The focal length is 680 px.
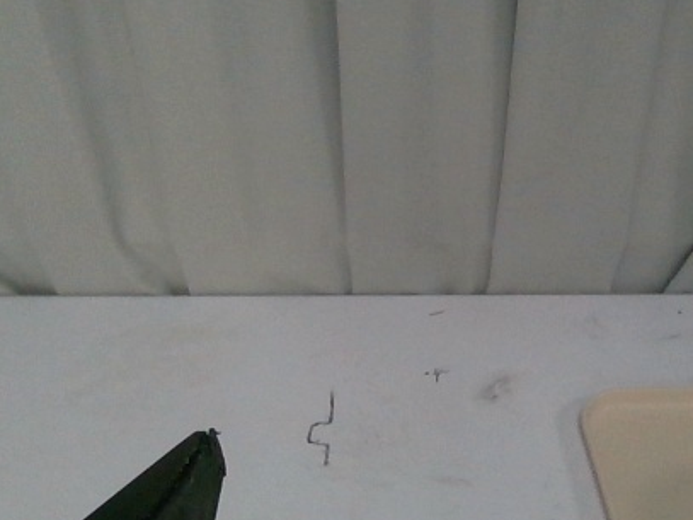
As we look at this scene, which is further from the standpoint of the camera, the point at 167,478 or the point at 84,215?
the point at 84,215

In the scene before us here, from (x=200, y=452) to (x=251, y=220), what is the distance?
467 millimetres

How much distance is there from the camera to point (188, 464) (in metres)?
0.090

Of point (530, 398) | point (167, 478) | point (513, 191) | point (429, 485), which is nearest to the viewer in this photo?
point (167, 478)

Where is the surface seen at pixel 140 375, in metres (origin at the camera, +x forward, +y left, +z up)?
(0.531, 0.155, -0.088)

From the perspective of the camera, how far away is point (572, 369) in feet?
1.650

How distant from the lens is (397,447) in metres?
0.445

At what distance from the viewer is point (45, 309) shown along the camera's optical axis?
62.5 centimetres

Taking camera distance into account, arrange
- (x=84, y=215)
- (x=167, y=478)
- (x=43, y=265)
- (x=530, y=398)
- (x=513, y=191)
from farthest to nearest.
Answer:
(x=43, y=265)
(x=84, y=215)
(x=513, y=191)
(x=530, y=398)
(x=167, y=478)

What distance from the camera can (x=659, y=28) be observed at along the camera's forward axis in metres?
0.443

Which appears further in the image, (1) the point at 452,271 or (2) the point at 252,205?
(1) the point at 452,271

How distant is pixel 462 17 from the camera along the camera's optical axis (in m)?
0.444

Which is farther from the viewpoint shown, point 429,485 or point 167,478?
point 429,485

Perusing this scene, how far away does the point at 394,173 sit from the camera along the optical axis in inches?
20.30

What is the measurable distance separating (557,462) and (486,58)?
0.273m

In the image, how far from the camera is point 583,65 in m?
0.459

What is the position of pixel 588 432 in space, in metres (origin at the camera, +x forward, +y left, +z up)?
(0.438, -0.162, -0.116)

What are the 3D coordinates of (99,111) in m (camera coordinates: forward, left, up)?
(0.511, 0.175, 0.106)

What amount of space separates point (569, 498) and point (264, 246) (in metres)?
0.310

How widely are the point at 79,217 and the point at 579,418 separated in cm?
41.2

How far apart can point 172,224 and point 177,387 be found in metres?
0.131

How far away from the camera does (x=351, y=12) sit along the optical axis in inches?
17.55

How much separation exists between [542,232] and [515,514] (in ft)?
0.789
